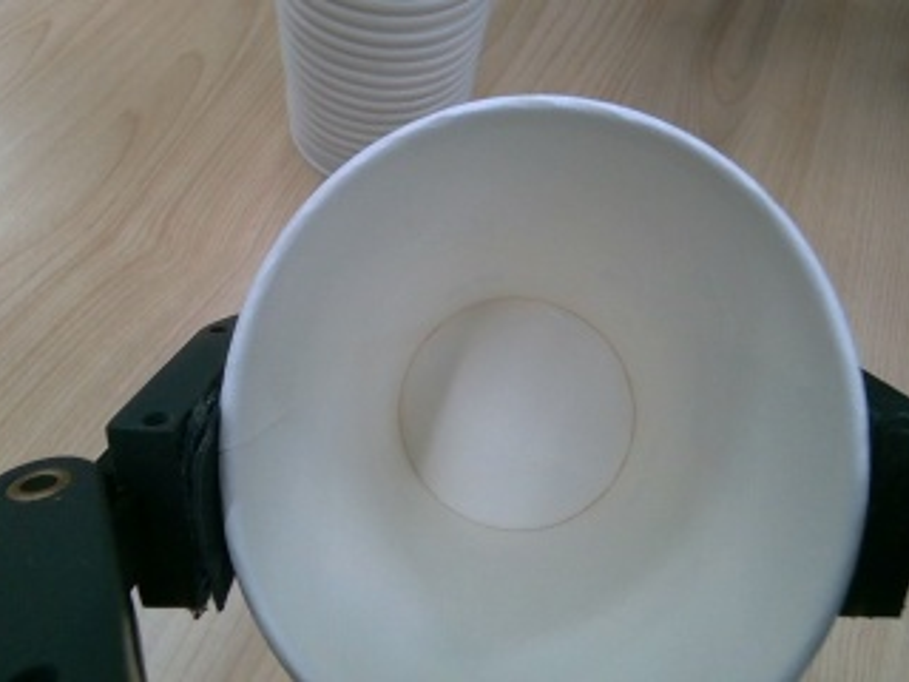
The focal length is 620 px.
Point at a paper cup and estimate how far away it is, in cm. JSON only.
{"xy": [538, 427], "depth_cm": 11.5}
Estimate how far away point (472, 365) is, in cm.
11.8
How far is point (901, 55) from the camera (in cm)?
32.7
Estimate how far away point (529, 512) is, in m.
0.114
